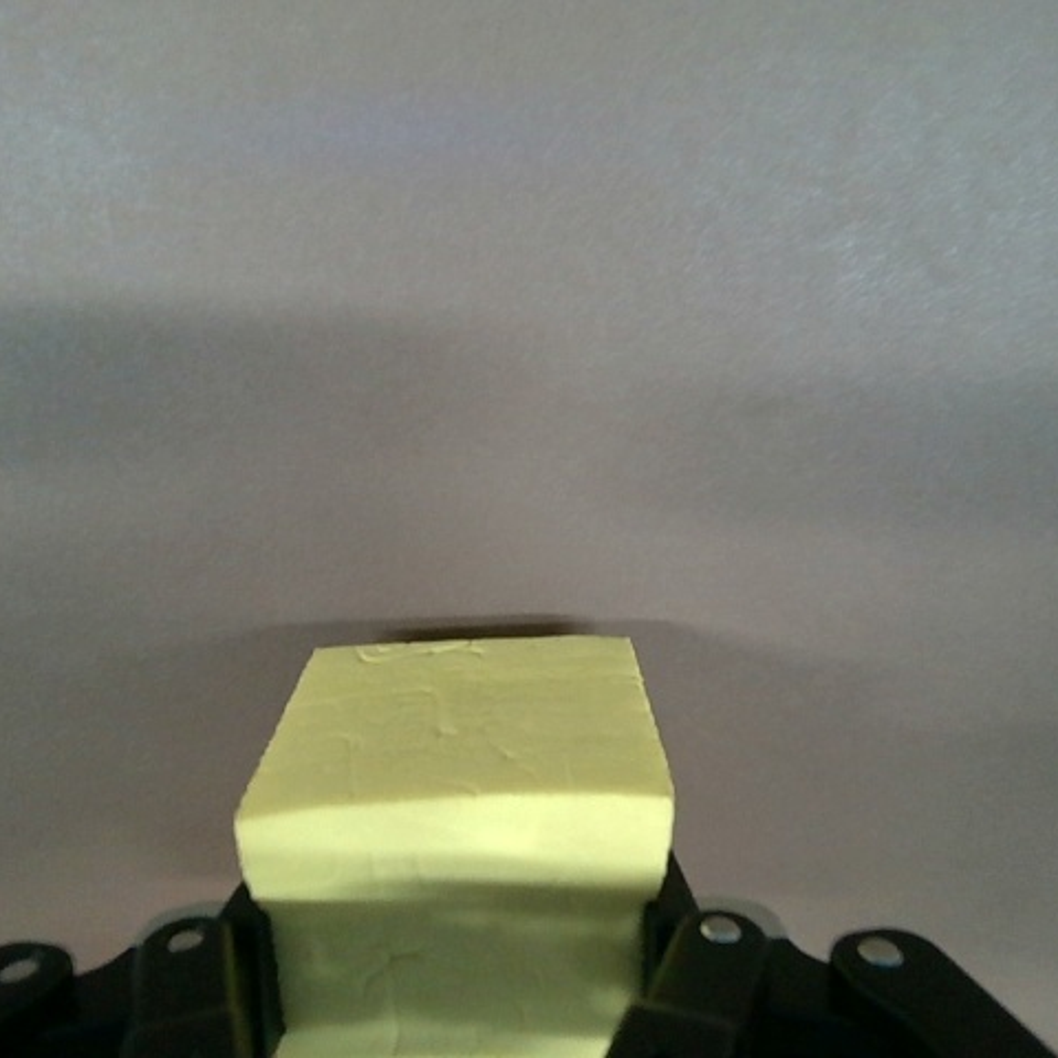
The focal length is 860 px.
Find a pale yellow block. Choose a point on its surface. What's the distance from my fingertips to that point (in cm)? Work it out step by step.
Where the fingertips would meet: at (473, 843), depth ≈ 16.4 cm
Pale yellow block: at (452, 821), depth ≈ 11.5 cm
Ahead = object depth - fingertip depth = 11.5 - 16.4 = -4.9 cm
Right of the fingertips ≈ 0.0 cm
Down from the fingertips ≈ -2.1 cm
Total distance = sqrt(ahead^2 + right^2 + down^2) = sqrt((-4.9)^2 + 0.0^2 + (-2.1)^2) = 5.3 cm
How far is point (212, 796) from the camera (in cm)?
20.4
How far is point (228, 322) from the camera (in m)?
0.175
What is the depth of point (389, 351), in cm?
17.6
